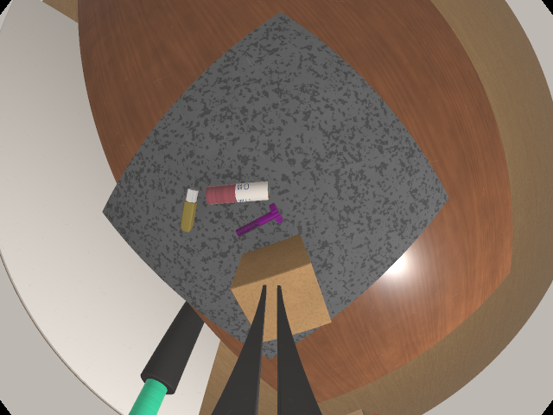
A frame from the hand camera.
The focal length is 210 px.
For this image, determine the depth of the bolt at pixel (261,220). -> Seen from the camera, the bolt at pixel (261,220) lies at a depth of 0.235 m.
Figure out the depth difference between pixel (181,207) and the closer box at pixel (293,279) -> The range offset of pixel (181,207) beyond the box at pixel (293,279) is 0.073 m.
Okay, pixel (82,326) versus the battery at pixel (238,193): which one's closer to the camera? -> Comparing pixel (82,326) and the battery at pixel (238,193), the smaller distance from the camera belongs to the battery at pixel (238,193).
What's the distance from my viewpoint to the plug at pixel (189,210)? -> The camera is separated from the plug at pixel (189,210) by 0.237 m.
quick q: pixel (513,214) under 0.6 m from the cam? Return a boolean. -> False
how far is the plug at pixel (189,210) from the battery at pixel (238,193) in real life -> Straight-line distance, the battery at pixel (238,193) to the plug at pixel (189,210): 0.066 m.
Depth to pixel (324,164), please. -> Seen from the camera, pixel (324,164) lies at a depth of 0.240 m.
